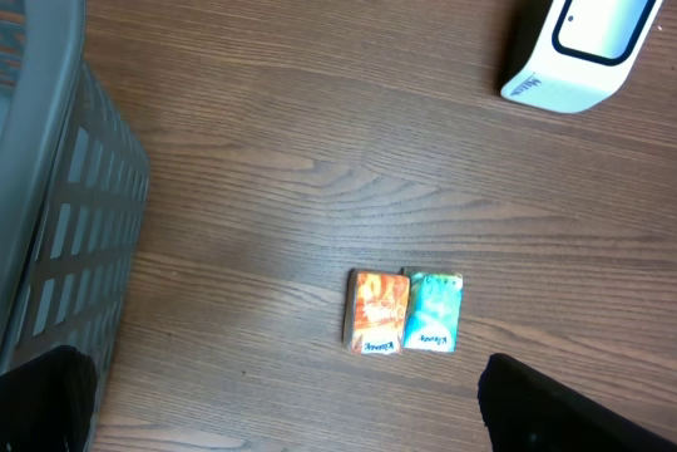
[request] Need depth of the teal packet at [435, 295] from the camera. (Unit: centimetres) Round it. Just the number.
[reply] 38
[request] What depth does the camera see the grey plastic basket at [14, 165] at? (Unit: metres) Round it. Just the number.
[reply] 0.12
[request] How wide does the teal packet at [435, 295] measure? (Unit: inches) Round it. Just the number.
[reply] 2
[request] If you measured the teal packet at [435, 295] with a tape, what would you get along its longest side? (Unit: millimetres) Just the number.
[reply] 71
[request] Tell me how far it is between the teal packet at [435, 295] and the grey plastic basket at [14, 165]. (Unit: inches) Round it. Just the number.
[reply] 14
